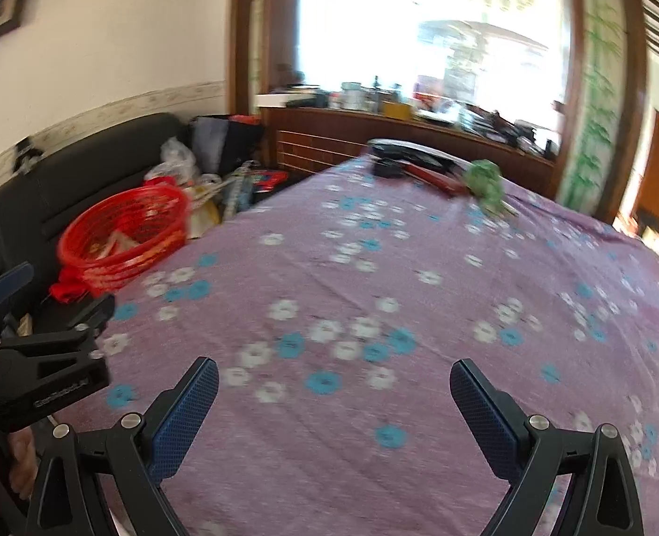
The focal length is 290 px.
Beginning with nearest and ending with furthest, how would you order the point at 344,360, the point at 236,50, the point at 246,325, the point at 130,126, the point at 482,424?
the point at 482,424 → the point at 344,360 → the point at 246,325 → the point at 130,126 → the point at 236,50

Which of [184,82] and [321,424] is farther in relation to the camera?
[184,82]

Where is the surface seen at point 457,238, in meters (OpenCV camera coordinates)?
(0.174, -0.041, 0.366)

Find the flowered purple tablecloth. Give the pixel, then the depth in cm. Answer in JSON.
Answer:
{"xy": [387, 306], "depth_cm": 25.4}

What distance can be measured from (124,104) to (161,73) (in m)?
0.262

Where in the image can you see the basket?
(124, 245)

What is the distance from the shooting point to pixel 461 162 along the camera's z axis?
0.616 meters

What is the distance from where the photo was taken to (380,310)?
24.9cm

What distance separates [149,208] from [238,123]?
33.76 inches

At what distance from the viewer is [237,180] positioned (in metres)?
1.082

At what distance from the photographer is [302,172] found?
3.923 ft

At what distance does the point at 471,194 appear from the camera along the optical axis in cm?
51.3

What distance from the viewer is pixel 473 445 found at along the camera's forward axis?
145 mm

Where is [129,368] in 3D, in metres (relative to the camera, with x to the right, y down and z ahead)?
(-0.157, 0.076, 0.174)

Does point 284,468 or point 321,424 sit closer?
point 284,468

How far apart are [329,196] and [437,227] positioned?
0.173 m

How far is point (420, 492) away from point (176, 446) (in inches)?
5.42

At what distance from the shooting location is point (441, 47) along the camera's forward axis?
774 mm

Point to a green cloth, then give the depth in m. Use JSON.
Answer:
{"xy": [485, 184], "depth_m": 0.482}

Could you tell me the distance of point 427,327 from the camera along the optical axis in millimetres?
234
